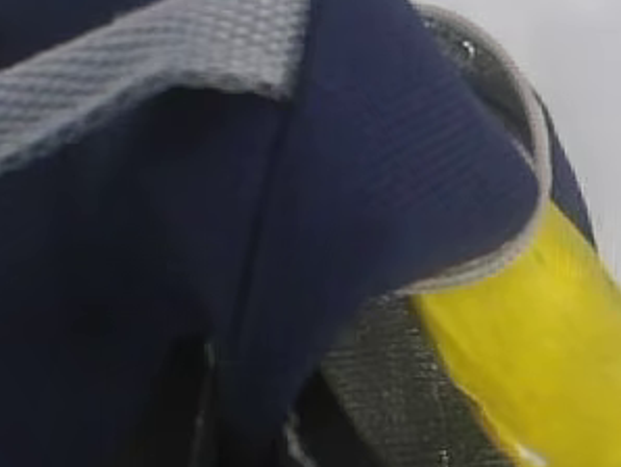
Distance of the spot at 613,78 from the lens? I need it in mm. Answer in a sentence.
The depth is 569 millimetres.
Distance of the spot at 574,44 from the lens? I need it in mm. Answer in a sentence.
The depth is 558 millimetres.
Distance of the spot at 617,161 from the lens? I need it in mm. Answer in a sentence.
The depth is 553 millimetres.
